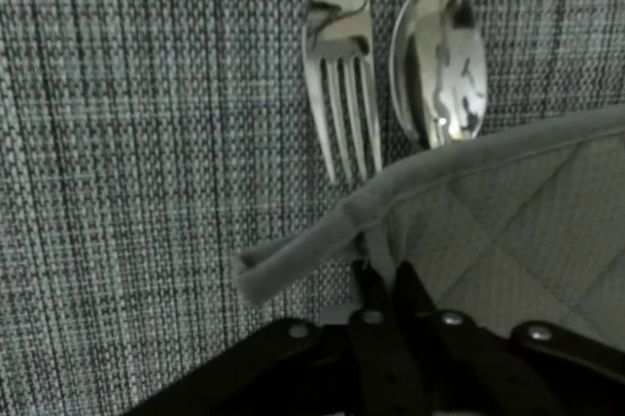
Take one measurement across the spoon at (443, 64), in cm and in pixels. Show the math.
Real size ≈ 3.0 cm
Edges: (390, 64), (486, 64)
Size in the image = 486 − 390 = 96 px
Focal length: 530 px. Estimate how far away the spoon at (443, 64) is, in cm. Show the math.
Distance = focal length × real size / size in the image = 530 × 3.0 / 96 = 16.6 cm
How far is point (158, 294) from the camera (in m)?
0.173
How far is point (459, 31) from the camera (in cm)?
16.1
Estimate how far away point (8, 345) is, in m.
0.167
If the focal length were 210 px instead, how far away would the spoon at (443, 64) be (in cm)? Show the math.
Distance = focal length × real size / size in the image = 210 × 3.0 / 96 = 6.6 cm
